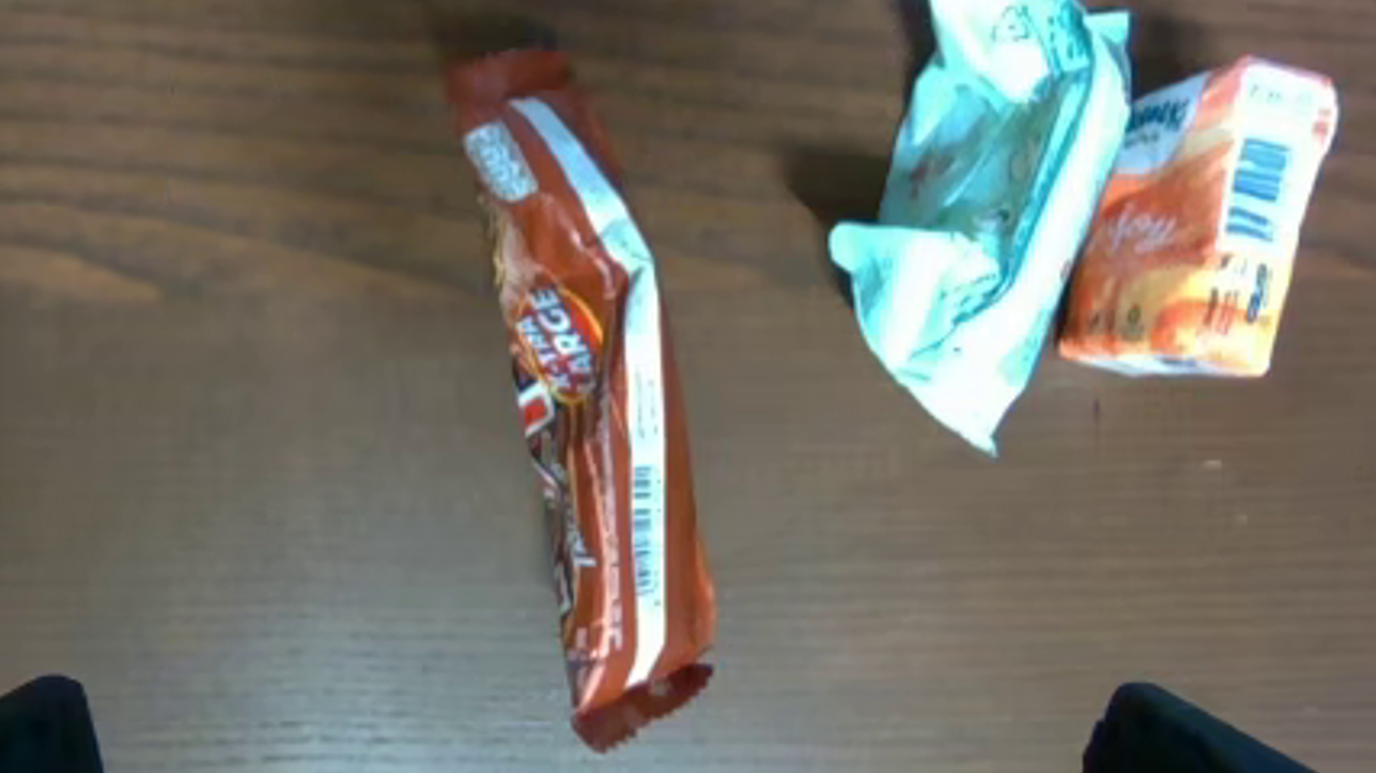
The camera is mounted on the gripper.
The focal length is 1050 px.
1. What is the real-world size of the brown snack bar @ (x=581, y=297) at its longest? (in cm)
16.7 centimeters.
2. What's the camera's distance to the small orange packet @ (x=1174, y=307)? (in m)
It's roughly 0.248 meters from the lens.
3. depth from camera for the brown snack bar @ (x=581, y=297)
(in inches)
Around 10.1 inches.
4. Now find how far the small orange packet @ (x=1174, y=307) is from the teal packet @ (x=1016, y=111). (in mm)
The distance is about 60 millimeters.
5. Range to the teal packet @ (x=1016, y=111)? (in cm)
It's 25.6 centimeters away.
